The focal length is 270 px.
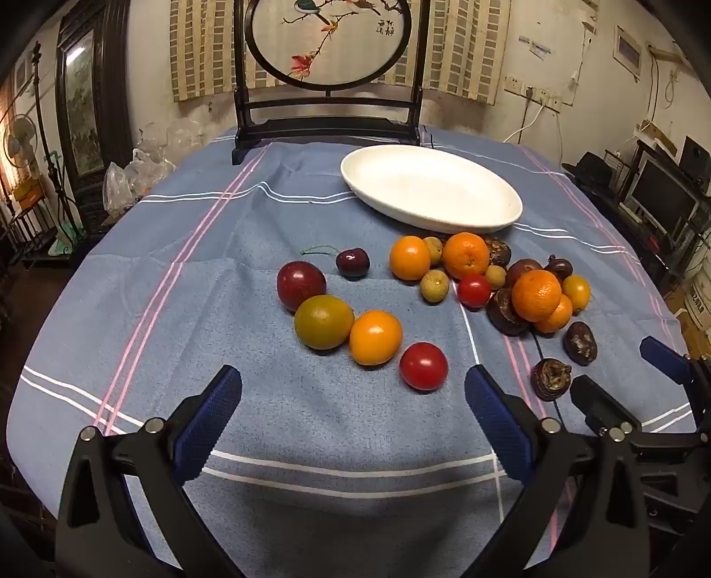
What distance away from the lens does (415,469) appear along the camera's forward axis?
0.441 ft

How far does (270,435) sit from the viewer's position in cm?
14.6

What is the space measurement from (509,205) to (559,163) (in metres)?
1.231

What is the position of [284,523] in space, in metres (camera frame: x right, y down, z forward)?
(-0.038, 0.129, 0.108)

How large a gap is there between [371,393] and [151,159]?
1313 mm

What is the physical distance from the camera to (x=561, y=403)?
0.518 ft

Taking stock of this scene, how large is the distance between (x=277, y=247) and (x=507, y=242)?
0.881ft

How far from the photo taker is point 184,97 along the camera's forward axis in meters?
0.827

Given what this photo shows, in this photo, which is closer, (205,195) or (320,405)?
(320,405)

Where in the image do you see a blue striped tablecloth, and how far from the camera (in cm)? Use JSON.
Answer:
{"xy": [311, 423], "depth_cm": 15.3}

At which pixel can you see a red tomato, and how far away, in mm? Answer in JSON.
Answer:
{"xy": [422, 366], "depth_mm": 160}

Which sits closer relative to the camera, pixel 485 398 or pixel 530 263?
pixel 485 398

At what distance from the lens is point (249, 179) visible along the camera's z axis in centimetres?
37.1

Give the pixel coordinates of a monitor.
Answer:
(661, 196)

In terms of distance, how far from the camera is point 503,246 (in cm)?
25.2

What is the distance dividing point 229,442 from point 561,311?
270mm

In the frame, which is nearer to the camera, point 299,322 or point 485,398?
point 485,398

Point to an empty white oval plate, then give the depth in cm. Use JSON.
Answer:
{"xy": [426, 187], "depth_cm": 36.8}

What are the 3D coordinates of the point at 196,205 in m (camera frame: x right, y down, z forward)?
(-0.215, -0.119, 0.319)

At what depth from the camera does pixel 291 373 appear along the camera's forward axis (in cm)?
17.7

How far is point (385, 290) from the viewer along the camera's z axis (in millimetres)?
233

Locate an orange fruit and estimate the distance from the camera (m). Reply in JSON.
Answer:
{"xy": [375, 337], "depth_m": 0.170}
